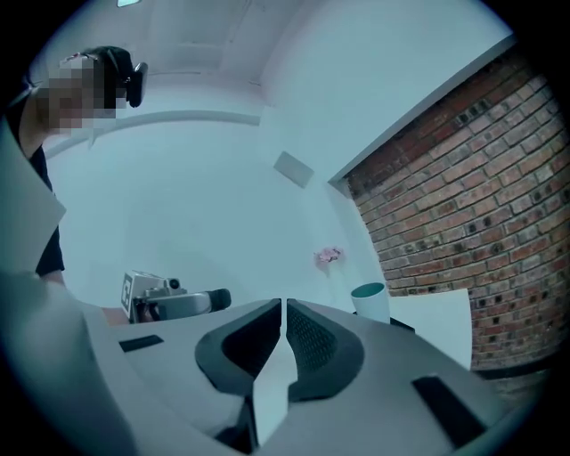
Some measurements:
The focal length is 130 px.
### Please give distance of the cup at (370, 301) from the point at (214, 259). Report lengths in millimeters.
518

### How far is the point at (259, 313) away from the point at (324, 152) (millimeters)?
803

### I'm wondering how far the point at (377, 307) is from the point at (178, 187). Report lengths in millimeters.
797

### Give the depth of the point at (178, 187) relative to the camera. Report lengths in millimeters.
500

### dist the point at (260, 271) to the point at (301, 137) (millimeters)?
825

